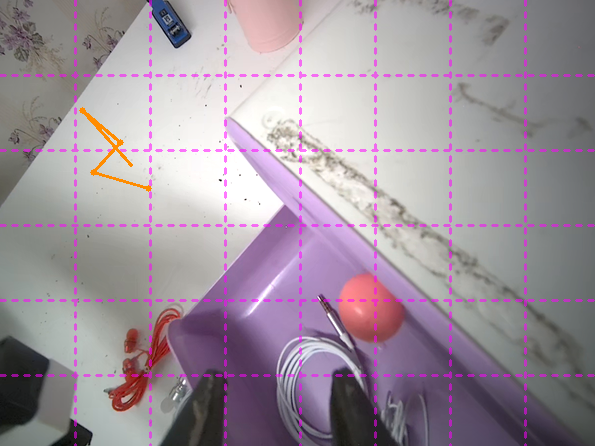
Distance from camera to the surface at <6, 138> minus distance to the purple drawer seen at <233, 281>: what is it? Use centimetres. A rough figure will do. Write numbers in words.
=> thirty centimetres
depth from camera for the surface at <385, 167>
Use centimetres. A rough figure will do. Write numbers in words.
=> eleven centimetres
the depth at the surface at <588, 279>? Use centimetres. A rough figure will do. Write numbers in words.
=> eight centimetres
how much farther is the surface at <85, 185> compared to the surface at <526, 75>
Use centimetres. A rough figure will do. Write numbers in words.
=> thirty-nine centimetres
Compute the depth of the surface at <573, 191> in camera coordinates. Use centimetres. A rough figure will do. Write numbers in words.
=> nine centimetres
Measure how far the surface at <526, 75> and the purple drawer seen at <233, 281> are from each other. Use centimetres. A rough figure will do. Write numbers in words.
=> twenty-one centimetres
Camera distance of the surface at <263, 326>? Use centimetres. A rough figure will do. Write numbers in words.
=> twenty-six centimetres
